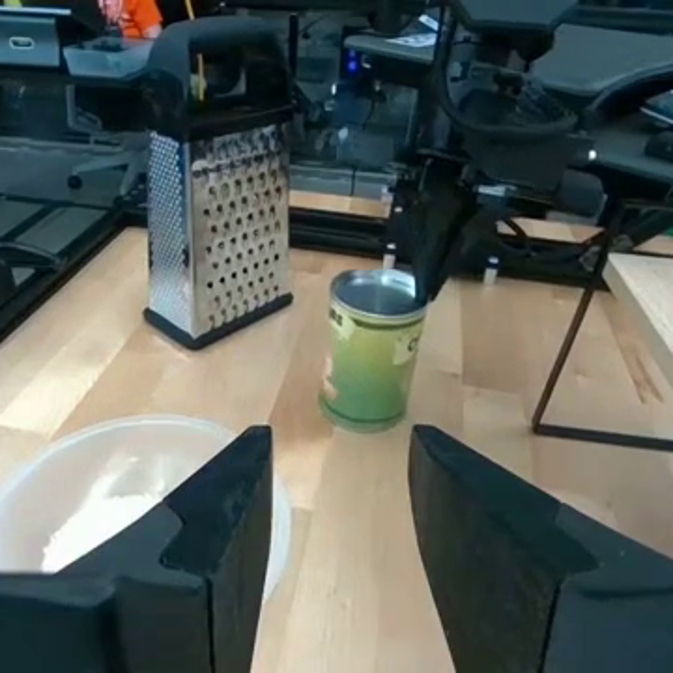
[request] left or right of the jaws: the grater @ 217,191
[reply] left
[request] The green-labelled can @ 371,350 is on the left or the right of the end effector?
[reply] right
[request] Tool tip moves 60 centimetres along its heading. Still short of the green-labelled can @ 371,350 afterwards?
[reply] no
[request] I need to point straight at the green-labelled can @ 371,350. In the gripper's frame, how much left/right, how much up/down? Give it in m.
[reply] right: 0.046 metres, down: 0.084 metres
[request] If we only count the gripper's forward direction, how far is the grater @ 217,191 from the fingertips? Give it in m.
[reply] 0.382 metres
